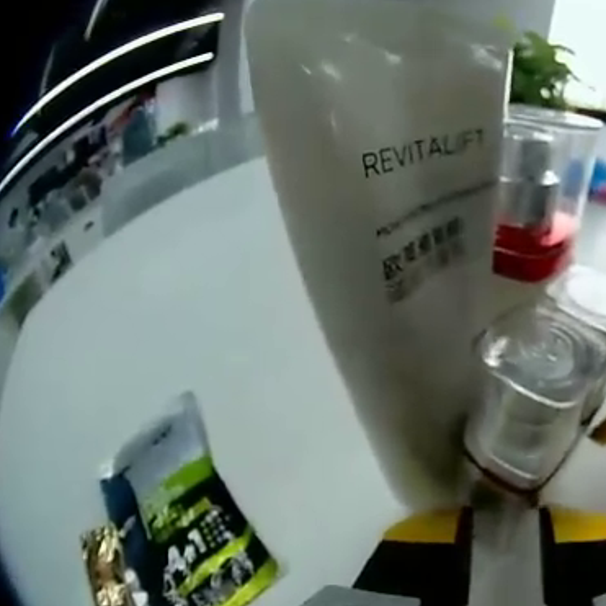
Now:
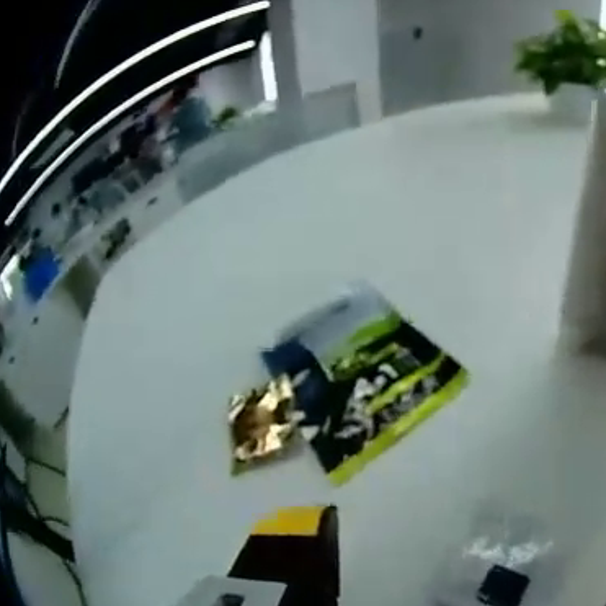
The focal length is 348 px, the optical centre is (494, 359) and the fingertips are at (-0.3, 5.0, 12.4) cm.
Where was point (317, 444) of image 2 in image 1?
out of view
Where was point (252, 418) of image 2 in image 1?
[97, 567]
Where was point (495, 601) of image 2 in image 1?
out of view
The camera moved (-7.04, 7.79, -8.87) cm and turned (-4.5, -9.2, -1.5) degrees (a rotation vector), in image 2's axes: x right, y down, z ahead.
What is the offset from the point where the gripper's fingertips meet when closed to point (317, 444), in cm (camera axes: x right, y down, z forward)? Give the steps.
Match in image 1: out of view, so can't triangulate
Depth by eye ≈ 20.2 cm
Right of the camera ≈ -11.6 cm
Down from the camera ≈ 5.5 cm
Offset = (right, down, depth) − fingertips = (-11.6, 5.5, 20.2) − (-0.3, 5.0, 12.4) = (-11.3, 0.5, 7.8) cm
Would the fingertips close on that exact spot? no
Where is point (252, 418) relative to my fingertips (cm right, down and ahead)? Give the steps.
Match in image 1: (97, 567)
Lens distortion: too large to triangulate
Depth by eye ≈ 21.0 cm
Right of the camera ≈ -18.0 cm
Down from the camera ≈ 4.4 cm
Offset = (right, down, depth) − fingertips = (-18.0, 4.4, 21.0) − (-0.3, 5.0, 12.4) = (-17.7, -0.6, 8.6) cm
Would the fingertips close on that exact spot? no
